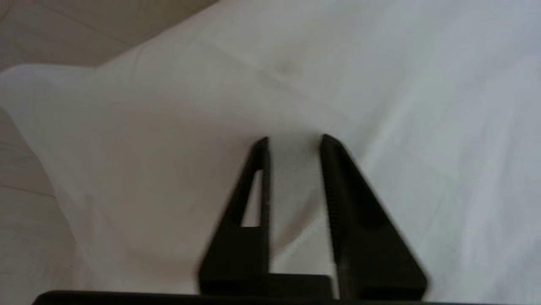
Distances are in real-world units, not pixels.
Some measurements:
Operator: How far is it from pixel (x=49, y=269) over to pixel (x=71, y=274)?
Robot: 37 mm
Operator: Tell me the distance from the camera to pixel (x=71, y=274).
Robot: 518 mm
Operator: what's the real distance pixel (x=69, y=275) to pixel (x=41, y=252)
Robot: 65 mm
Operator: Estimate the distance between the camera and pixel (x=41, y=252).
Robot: 503 mm
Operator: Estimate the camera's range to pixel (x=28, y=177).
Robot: 517 mm
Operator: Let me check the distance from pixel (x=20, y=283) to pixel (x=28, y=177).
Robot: 187 mm
